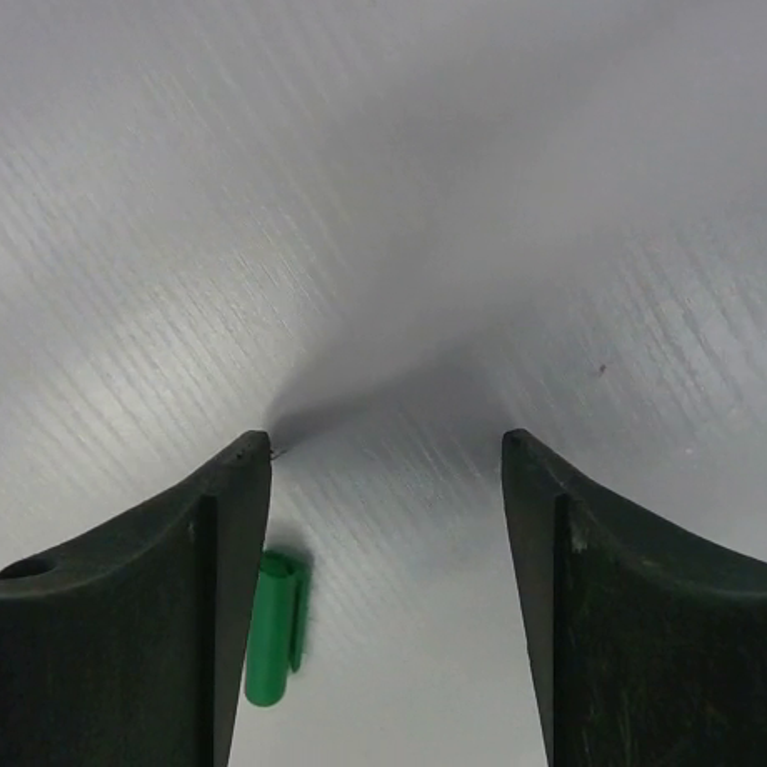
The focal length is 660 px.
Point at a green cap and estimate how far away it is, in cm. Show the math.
Position in the image: (282, 596)
Edge pixels: (266, 705), (289, 555)
Apparent size = √((289 − 266)² + (705 − 555)²) = 152 px
Actual size ≈ 3.9 cm
Distance = focal length × actual size ÷ apparent size = 660 × 3.9 ÷ 152 = 16.9 cm
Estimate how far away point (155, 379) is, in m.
0.15
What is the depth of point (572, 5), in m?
0.12
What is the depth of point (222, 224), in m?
0.14
